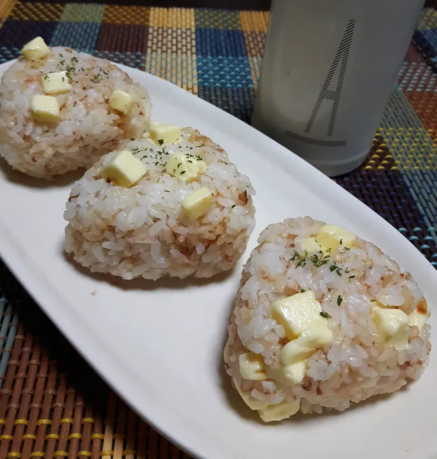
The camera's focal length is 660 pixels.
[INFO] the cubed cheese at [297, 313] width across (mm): 18
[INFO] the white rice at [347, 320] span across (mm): 75
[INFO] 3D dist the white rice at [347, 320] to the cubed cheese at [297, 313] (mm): 19
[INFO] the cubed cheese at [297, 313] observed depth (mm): 234
